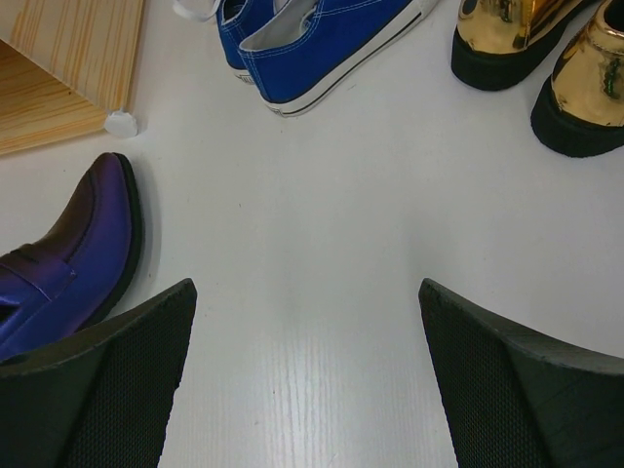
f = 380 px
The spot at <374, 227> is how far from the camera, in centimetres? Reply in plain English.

By my estimate, the spot at <374, 227> is 33 cm from the camera.

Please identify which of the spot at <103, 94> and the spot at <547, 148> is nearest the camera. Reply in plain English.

Of the spot at <103, 94> and the spot at <547, 148>, the shallower in depth is the spot at <547, 148>.

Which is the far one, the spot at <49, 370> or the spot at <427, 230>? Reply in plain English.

Between the spot at <49, 370> and the spot at <427, 230>, the object deeper in the scene is the spot at <427, 230>.

